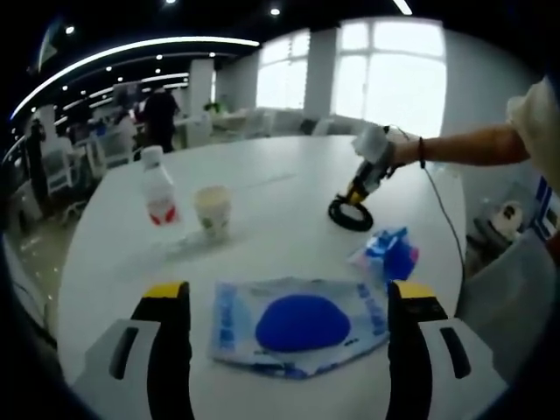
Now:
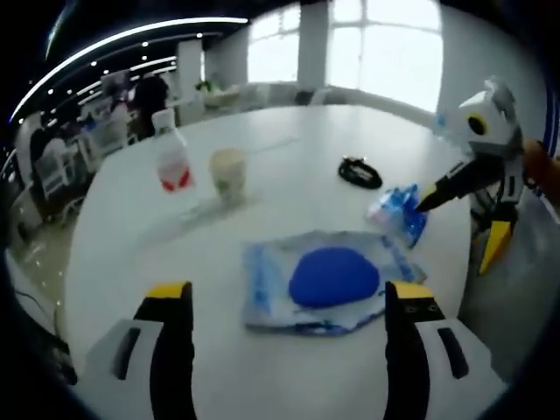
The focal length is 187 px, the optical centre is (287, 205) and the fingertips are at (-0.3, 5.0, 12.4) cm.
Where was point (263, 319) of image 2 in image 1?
[228, 356]
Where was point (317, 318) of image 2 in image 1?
[278, 360]
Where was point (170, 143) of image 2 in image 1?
[158, 179]
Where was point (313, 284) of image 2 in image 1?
[280, 330]
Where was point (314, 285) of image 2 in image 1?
[281, 331]
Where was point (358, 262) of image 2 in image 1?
[329, 312]
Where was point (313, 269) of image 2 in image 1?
[282, 315]
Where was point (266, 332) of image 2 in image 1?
[232, 367]
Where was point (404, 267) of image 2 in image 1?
[377, 318]
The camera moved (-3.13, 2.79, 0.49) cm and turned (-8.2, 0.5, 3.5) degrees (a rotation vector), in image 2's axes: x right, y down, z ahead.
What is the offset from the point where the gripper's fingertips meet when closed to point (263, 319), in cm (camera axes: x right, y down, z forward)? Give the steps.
Match in image 1: (228, 356)
Lens distortion: too large to triangulate
Depth by eye ≈ 14.9 cm
Right of the camera ≈ -2.2 cm
Down from the camera ≈ 10.6 cm
Offset = (right, down, depth) - fingertips = (-2.2, 10.6, 14.9) - (-0.3, 5.0, 12.4) = (-1.9, 5.6, 2.5) cm
Would closing now pinch that exact spot? no
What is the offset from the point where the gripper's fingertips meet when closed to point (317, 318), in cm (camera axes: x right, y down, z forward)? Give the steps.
Match in image 1: (278, 360)
Lens distortion: too large to triangulate
Depth by eye ≈ 16.0 cm
Right of the camera ≈ 3.0 cm
Down from the camera ≈ 11.3 cm
Offset = (right, down, depth) - fingertips = (3.0, 11.3, 16.0) - (-0.3, 5.0, 12.4) = (3.3, 6.3, 3.6) cm
Would closing now pinch that exact spot? no
